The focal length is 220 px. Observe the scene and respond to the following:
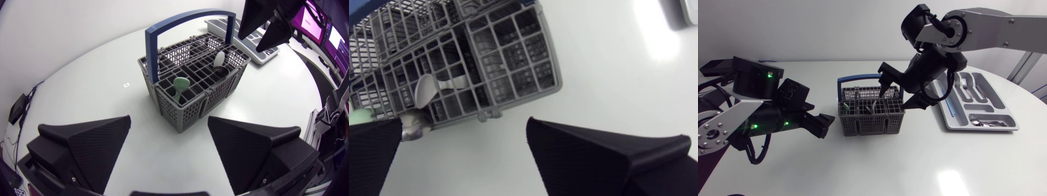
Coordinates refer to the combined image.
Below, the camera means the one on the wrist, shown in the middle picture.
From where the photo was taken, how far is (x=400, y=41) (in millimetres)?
171

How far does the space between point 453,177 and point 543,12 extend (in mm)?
283

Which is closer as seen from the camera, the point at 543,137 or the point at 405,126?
the point at 543,137

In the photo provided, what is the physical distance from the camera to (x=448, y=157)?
1.039 feet

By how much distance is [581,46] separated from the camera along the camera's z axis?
0.258 metres

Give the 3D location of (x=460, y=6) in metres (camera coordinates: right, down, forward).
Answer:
(-0.047, -0.071, 0.154)

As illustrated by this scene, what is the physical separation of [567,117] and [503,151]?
9.7 centimetres

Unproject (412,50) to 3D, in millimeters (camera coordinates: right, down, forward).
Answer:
(-94, -40, 168)

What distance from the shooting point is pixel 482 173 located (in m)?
0.309

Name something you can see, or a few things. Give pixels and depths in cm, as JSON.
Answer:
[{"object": "spoon", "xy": [429, 88], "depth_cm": 17.0}, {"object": "basket", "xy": [509, 60], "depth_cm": 16.0}]

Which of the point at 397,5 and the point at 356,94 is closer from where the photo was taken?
the point at 397,5

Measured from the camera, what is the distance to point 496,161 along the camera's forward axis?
30.2 cm

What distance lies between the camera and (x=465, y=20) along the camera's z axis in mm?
155

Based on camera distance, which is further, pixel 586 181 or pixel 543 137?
pixel 543 137

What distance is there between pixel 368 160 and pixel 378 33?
170mm

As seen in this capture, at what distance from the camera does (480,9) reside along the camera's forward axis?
0.498 ft

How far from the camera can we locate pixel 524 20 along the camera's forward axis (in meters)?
0.152

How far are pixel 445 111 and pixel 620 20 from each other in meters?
0.224
